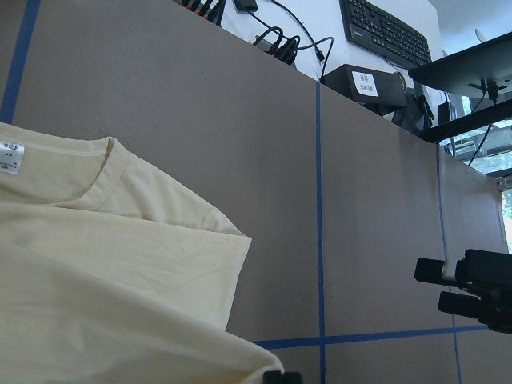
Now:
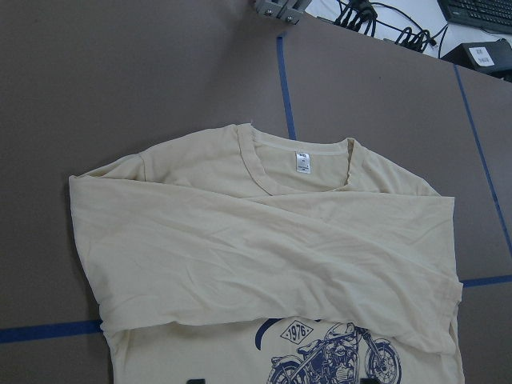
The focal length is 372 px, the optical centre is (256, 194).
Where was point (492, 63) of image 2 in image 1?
[375, 94]
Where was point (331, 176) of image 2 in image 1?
[59, 184]
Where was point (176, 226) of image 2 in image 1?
out of view
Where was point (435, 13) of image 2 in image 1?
[335, 28]
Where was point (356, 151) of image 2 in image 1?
[114, 156]
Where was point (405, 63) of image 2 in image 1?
[247, 64]
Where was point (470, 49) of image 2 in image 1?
[354, 73]
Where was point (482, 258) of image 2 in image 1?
[276, 315]
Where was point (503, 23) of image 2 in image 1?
[408, 58]
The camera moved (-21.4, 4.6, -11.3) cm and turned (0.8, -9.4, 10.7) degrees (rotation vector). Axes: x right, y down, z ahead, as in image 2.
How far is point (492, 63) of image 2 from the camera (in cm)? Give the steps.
Same point in image 1: (375, 94)
Lens distortion: small
Corrected for the turn = (375, 94) rotated by (-0.8, 9.4, -10.7) degrees = (423, 66)
Disparity in x = 423 - 492 = -69 px
Pixels from centre = 423 - 256 = 167 px
Depth = (focal length · move right - pixels from centre · move ahead) / disparity = (372 · (-21.4) - 167 · (-11.3)) / (-69) = (-7960.8 - (-1887.1)) / (-69) = -6073.7 / (-69) = 88.0 cm
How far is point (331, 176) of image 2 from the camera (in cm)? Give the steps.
Same point in image 1: (59, 184)
Lens distortion: small
Corrected for the turn = (59, 184) rotated by (-0.8, 9.4, -10.7) degrees = (133, 219)
Disparity in x = 133 - 331 = -198 px
Pixels from centre = 133 - 256 = -123 px
Depth = (focal length · move right - pixels from centre · move ahead) / disparity = (372 · (-21.4) - (-123) · (-11.3)) / (-198) = (-7960.8 - 1389.9) / (-198) = -9350.7 / (-198) = 47.2 cm
